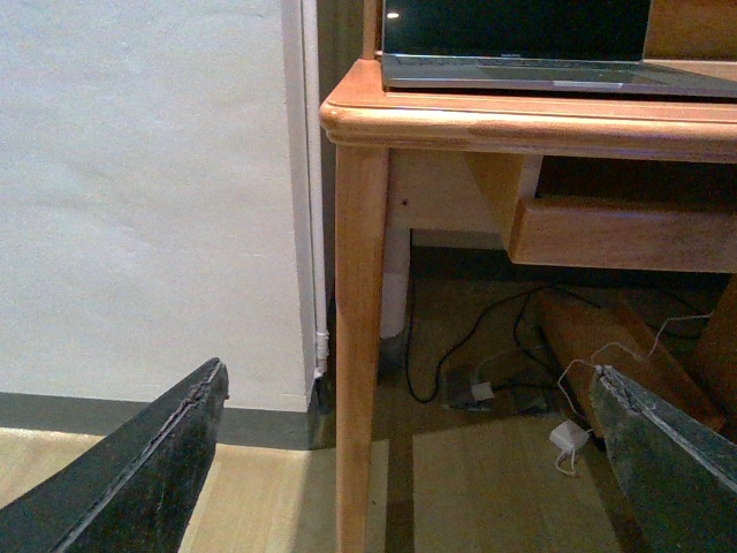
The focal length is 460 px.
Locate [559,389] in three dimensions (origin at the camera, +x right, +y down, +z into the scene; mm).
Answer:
(461, 258, 1105)

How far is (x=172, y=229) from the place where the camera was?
2.304 feet

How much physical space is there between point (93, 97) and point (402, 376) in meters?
0.842

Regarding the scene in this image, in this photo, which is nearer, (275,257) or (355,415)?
(355,415)

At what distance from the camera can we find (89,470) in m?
0.066

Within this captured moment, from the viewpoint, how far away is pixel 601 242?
339 millimetres

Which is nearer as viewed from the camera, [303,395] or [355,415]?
[355,415]

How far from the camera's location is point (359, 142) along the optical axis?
0.314m

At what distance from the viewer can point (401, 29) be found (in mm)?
524

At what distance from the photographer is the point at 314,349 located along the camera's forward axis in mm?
900

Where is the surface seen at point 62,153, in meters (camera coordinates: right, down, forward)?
(-0.433, -0.183, 0.646)

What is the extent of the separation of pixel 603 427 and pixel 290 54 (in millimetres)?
612

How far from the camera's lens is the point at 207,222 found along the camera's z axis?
69.5 cm

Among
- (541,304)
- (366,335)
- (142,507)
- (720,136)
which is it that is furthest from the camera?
(541,304)

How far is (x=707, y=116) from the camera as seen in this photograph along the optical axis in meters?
0.310

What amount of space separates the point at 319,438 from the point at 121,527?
3.112 ft

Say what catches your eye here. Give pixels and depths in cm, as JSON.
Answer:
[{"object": "desk leg", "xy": [359, 345], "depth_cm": 42.6}, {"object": "wall", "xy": [138, 195], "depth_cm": 67.5}]

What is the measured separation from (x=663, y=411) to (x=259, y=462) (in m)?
0.935
